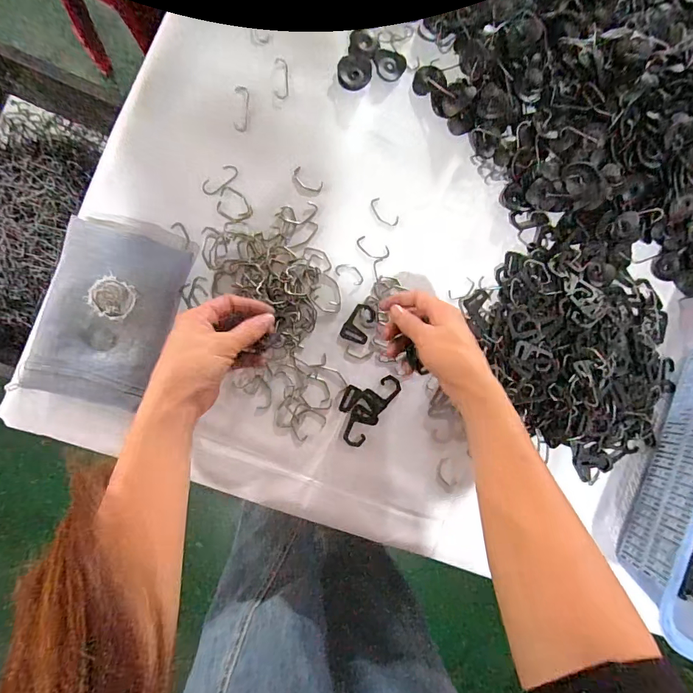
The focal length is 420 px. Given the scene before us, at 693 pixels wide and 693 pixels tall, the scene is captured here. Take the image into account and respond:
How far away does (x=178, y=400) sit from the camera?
0.300 meters

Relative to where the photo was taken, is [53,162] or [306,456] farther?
[53,162]

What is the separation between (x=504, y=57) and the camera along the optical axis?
462 mm

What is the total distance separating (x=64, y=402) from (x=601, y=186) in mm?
611

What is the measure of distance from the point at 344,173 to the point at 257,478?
0.339 m

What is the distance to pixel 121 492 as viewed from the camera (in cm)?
26.8

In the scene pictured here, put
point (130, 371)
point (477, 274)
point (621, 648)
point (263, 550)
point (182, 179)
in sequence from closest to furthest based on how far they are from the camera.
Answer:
point (621, 648) < point (130, 371) < point (182, 179) < point (477, 274) < point (263, 550)

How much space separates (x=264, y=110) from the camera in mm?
440

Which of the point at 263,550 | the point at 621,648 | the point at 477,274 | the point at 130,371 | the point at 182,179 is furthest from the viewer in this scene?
the point at 263,550

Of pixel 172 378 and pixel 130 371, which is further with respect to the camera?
pixel 130 371

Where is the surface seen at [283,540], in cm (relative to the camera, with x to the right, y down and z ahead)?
(-8.3, 25.4, 54.4)

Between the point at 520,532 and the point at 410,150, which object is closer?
the point at 520,532

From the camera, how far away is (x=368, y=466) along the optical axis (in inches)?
17.84

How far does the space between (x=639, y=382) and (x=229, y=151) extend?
52.1cm

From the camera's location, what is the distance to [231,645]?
41.2cm

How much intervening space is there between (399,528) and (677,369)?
38.7 cm

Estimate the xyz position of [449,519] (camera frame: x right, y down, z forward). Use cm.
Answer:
(11.4, 19.2, 46.0)

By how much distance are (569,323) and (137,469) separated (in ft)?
1.428

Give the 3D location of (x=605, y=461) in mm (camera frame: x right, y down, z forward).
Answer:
(296, 132, 475)

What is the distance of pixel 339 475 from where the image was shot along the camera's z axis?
1.473 feet

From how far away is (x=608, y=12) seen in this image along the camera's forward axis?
0.465 meters

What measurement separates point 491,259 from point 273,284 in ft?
0.819

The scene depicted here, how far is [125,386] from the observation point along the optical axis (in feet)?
1.262
